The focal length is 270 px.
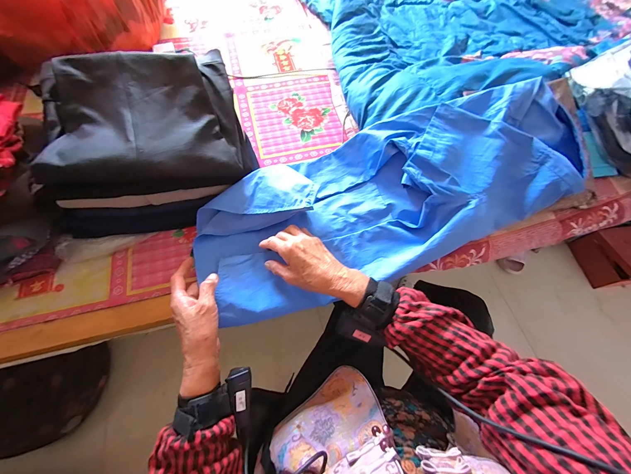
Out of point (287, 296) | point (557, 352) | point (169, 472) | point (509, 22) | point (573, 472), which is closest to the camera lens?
point (573, 472)

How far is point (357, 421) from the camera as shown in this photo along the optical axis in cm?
38.7

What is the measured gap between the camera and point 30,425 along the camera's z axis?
2.501 feet

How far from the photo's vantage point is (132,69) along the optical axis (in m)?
0.43

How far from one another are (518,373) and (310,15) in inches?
39.14

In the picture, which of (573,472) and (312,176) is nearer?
(573,472)

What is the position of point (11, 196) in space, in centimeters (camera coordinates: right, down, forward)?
(-43.2, -5.7, 38.6)

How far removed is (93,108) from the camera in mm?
412

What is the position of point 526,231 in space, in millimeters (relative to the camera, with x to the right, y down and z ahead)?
(395, -10, 508)

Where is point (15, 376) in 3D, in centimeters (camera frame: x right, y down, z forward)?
(-87.5, 40.8, 79.3)

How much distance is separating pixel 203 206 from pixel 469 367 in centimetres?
45.5

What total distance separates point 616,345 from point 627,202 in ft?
3.24

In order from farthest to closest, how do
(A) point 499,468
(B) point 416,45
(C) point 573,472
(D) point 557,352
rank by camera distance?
(D) point 557,352
(B) point 416,45
(A) point 499,468
(C) point 573,472

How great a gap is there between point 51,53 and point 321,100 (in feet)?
1.96

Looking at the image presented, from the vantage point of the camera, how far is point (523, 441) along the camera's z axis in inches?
10.11

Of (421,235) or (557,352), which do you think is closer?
(421,235)

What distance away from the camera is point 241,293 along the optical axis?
1.429 ft

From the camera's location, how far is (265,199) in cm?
46.4

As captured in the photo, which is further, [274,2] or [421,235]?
[274,2]

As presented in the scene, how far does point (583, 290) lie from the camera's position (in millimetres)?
1179

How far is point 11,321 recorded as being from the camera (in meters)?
0.41

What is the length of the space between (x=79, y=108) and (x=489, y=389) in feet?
2.21

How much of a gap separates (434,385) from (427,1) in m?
1.05
